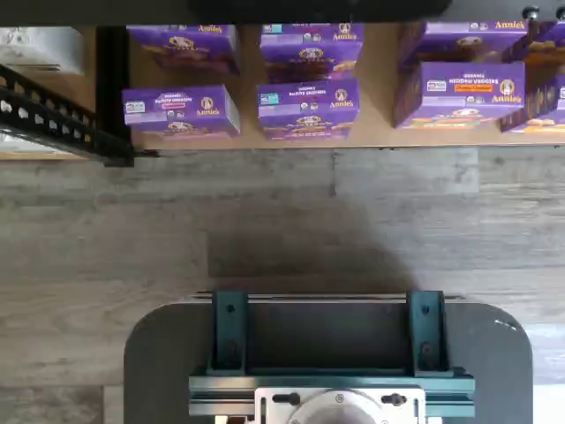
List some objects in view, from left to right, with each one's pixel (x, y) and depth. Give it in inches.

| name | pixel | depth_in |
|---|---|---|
| white box | [8, 143] | 31.9 |
| white box | [22, 49] | 30.9 |
| black metal shelf frame | [32, 112] | 24.7 |
| purple macaroni box | [199, 111] | 28.5 |
| purple macaroni box | [214, 47] | 31.2 |
| purple macaroni box | [290, 52] | 29.6 |
| purple macaroni box | [324, 109] | 28.4 |
| purple macaroni box | [424, 41] | 28.6 |
| purple macaroni box | [436, 95] | 28.3 |
| purple macaroni box | [544, 110] | 30.0 |
| purple macaroni box | [544, 43] | 30.6 |

